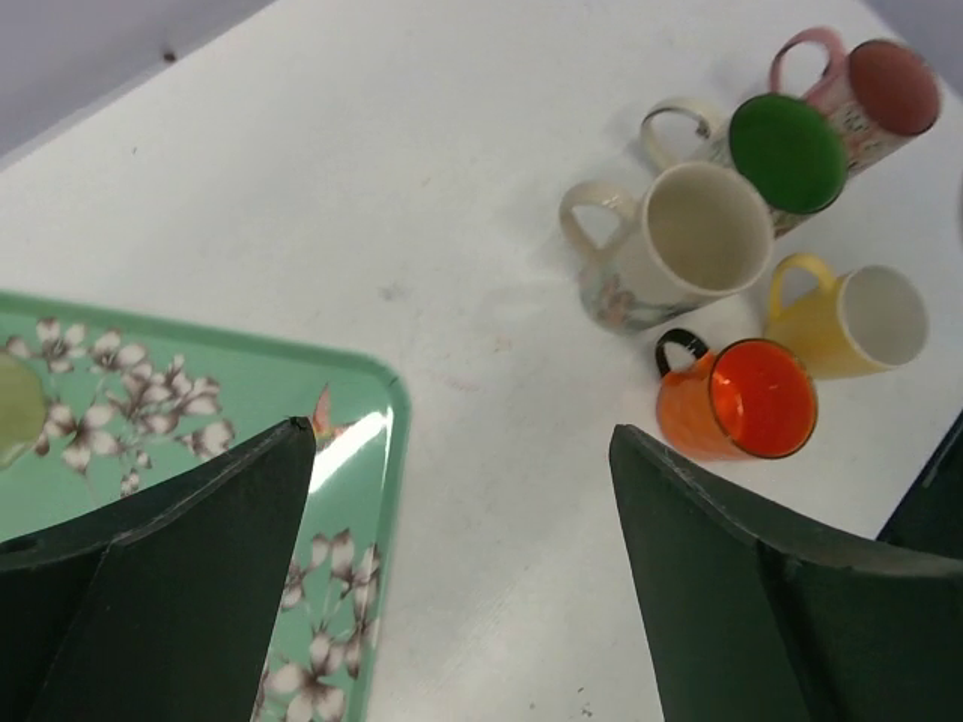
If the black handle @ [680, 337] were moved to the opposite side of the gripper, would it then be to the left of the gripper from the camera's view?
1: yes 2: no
1
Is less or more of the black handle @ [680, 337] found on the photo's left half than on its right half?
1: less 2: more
1
